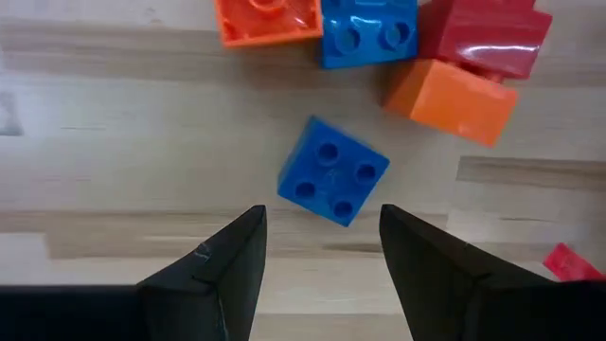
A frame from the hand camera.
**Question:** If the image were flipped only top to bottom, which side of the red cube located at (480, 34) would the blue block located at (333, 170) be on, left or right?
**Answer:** left

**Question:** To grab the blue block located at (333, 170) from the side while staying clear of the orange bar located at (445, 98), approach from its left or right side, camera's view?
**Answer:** left

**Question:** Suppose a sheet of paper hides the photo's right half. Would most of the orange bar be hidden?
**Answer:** yes

